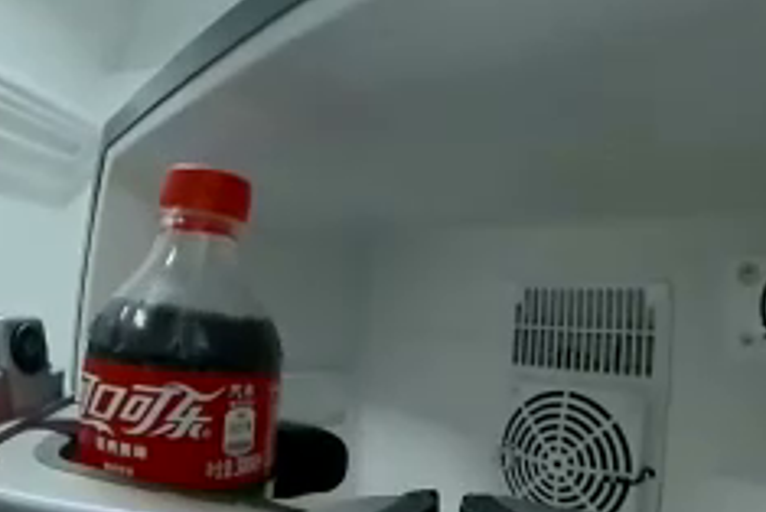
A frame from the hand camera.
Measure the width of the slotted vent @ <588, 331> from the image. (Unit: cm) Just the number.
4.7
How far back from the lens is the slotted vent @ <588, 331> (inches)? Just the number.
10.4
